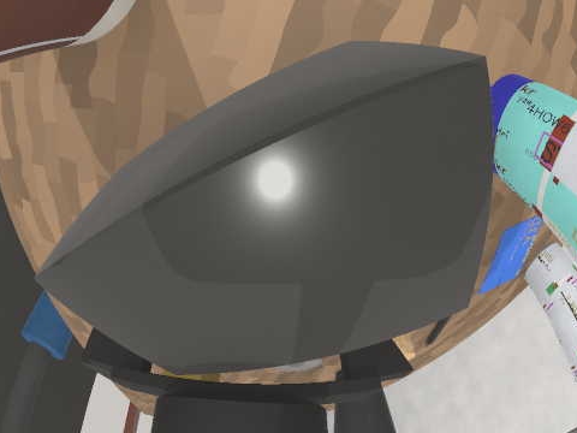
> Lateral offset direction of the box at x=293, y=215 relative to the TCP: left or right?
right
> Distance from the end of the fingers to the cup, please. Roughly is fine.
9 in
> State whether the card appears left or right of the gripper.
right
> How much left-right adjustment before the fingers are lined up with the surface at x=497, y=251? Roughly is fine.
7 in right
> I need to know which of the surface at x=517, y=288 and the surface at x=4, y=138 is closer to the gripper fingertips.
the surface at x=4, y=138
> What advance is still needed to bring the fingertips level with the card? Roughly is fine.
1 in
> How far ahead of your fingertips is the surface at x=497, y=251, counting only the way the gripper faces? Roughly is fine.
1 in
